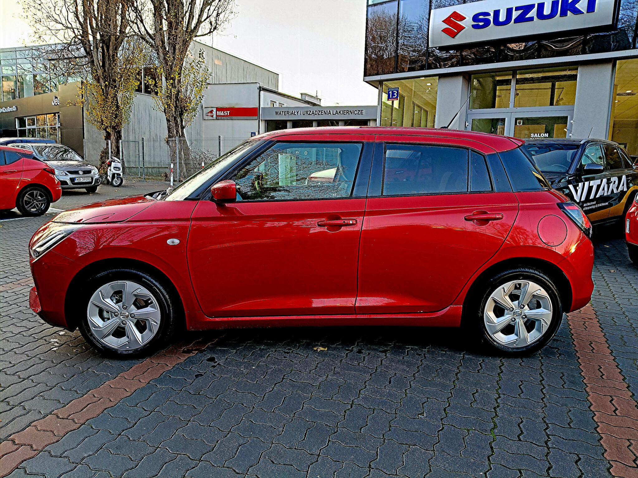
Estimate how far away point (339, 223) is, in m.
2.859
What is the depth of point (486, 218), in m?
2.890
